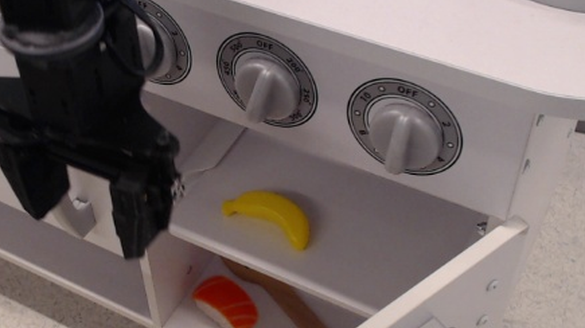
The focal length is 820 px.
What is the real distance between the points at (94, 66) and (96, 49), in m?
0.007
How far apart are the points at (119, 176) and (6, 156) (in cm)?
6.3
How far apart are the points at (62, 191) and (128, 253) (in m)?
0.057
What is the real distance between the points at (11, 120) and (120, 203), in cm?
6.6
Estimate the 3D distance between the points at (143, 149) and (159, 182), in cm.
1.9
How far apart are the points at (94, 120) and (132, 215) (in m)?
0.043
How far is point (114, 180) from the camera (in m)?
0.337
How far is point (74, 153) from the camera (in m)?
0.352
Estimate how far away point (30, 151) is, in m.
0.368
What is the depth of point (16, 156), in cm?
36.1
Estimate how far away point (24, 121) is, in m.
0.364
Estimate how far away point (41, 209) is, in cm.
38.9
